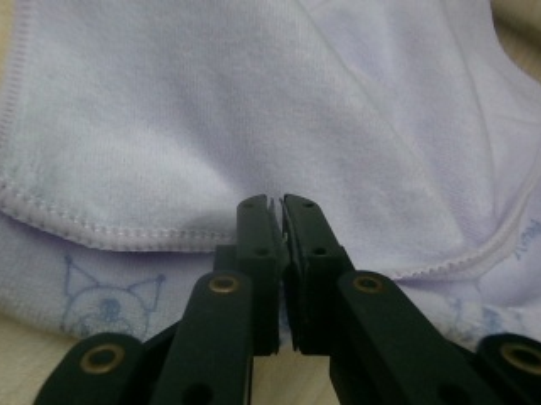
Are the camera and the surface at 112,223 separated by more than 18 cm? Nope.
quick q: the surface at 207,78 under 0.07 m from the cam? Nope.
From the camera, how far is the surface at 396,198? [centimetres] Roughly 14.7 cm.
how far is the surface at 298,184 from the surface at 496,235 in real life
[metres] Roughly 0.102 m.
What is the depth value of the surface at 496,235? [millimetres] Roughly 174 mm.
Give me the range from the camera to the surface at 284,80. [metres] Roughly 0.143 m.
